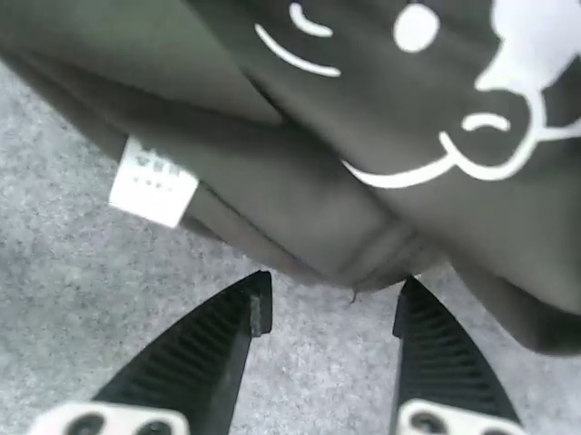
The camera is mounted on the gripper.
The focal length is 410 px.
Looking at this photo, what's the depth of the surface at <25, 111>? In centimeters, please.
approx. 13.2 centimeters

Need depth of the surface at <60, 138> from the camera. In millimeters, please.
approx. 135 millimeters

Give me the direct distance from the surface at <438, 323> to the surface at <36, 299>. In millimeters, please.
approx. 150 millimeters

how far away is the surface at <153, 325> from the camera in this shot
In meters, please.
approx. 0.166 meters

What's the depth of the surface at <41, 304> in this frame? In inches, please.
approx. 6.4 inches

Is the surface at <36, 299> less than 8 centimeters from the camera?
no

